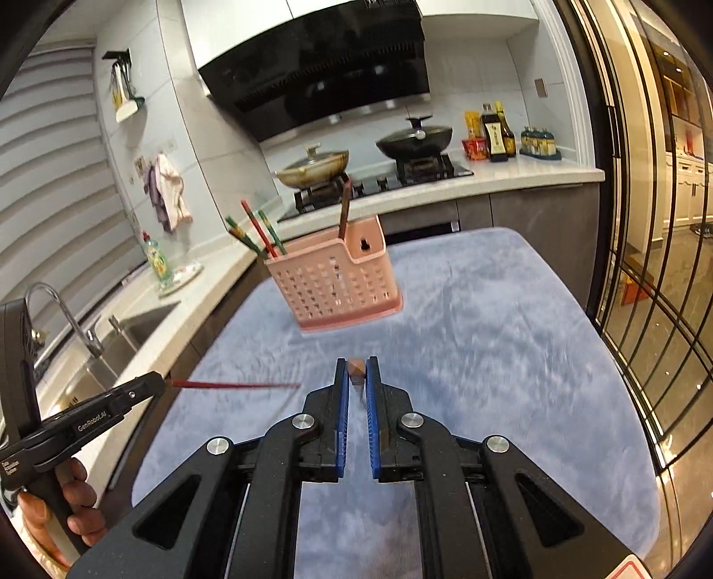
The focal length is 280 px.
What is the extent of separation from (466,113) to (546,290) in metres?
1.174

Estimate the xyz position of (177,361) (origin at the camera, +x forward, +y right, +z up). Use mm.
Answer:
(495, -392, -136)

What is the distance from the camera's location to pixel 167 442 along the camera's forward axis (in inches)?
13.10

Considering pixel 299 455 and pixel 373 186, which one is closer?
pixel 299 455

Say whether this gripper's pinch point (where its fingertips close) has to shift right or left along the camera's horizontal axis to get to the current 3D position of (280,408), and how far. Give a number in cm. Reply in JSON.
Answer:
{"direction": "left", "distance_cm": 10.7}

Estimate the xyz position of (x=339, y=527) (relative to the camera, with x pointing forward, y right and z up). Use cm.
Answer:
(19.3, -1.7, -21.5)

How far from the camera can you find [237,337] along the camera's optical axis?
54.3 cm

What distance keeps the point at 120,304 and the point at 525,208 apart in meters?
1.566

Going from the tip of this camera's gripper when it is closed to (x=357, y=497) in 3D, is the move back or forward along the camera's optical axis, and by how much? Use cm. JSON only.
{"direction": "forward", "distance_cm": 8.9}

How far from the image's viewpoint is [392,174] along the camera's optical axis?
117.5cm

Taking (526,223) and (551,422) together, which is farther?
(526,223)

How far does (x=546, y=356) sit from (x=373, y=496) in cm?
25.1

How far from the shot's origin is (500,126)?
87.8cm

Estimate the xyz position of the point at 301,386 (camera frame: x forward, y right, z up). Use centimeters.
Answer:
(37.2, -8.1, -12.4)

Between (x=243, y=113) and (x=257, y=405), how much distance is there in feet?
4.218

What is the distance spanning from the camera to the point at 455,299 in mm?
421

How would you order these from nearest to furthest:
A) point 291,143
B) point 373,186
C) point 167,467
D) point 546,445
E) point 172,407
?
point 546,445 < point 167,467 < point 172,407 < point 373,186 < point 291,143

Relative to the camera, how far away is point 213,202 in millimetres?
885

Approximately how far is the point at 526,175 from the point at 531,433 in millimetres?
845

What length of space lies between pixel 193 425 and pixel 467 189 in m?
0.933

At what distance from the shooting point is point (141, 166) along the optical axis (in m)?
0.788

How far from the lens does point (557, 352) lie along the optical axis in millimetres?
270

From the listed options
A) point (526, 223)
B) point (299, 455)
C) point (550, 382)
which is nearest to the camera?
point (299, 455)

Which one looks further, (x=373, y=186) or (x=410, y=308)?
(x=373, y=186)

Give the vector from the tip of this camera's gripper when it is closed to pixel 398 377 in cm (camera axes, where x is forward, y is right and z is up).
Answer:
(20.5, 4.9, -6.1)

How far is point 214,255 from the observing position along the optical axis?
3.103 feet

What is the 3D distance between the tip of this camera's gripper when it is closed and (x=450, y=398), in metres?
0.196
